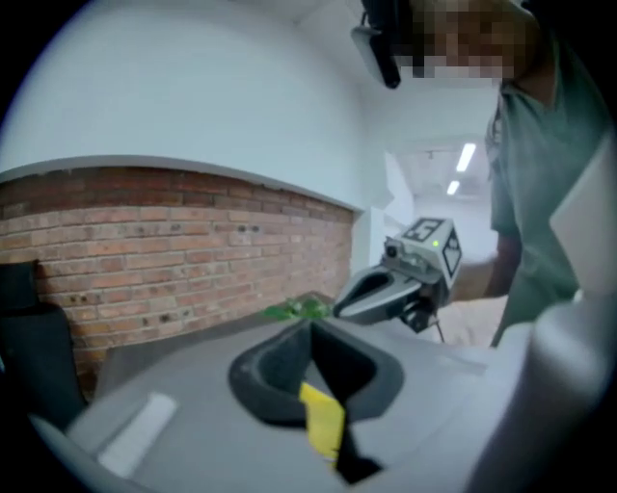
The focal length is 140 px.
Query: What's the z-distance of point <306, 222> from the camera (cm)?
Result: 93.2 cm.
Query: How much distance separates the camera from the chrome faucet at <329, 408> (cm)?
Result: No chrome faucet in view.
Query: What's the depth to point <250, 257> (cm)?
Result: 67.2 cm.
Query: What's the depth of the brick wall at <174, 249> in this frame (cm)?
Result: 43.0 cm.
